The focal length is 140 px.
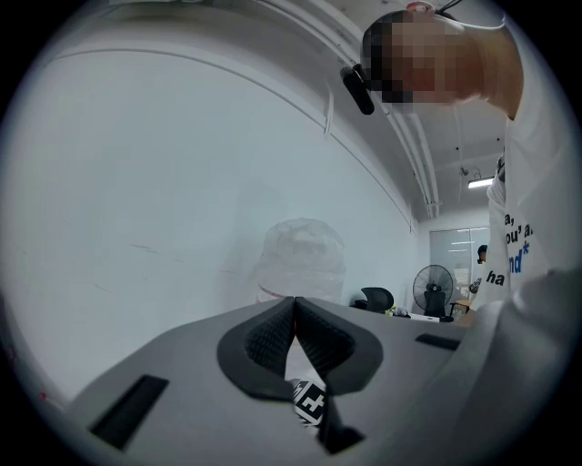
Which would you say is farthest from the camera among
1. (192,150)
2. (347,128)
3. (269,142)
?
(347,128)

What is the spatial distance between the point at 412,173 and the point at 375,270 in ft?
7.927

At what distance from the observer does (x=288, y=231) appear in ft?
1.068

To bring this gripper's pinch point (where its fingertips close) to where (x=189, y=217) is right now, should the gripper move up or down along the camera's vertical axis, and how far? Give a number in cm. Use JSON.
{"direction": "up", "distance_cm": 9.4}

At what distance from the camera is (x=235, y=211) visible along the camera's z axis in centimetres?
45.3

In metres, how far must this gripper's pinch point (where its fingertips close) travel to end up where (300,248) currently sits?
0.203

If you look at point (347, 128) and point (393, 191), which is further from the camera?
point (393, 191)

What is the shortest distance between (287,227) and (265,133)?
1.593ft

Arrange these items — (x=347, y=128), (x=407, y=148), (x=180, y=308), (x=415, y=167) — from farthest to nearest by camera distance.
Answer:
1. (x=415, y=167)
2. (x=407, y=148)
3. (x=347, y=128)
4. (x=180, y=308)

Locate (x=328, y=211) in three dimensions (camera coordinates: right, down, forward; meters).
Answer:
(0.194, -0.106, 0.731)

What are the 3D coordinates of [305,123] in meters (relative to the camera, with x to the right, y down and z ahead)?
(0.069, -0.631, 0.680)

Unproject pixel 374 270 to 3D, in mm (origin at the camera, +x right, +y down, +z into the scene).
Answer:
(693, 341, 1053)

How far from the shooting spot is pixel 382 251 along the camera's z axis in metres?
1.171

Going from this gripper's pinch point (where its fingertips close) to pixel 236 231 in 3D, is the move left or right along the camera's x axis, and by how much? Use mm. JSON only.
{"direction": "left", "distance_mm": 201}

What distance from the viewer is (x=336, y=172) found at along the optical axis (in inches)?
31.50

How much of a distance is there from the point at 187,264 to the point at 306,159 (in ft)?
2.264

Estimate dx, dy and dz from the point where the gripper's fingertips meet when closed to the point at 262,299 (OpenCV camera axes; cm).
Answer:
(-8.8, 12.6, 22.0)

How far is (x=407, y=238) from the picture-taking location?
75.76 inches

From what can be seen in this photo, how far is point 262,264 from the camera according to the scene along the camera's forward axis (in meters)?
0.338

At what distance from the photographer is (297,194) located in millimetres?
615

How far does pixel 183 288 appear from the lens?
13.19 inches

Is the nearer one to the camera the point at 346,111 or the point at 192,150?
the point at 192,150

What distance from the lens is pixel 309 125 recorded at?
70.1cm

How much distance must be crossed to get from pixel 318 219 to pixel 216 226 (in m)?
0.464

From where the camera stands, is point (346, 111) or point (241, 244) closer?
point (241, 244)

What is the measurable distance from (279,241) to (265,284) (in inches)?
4.48

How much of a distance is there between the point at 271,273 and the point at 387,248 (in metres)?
1.416
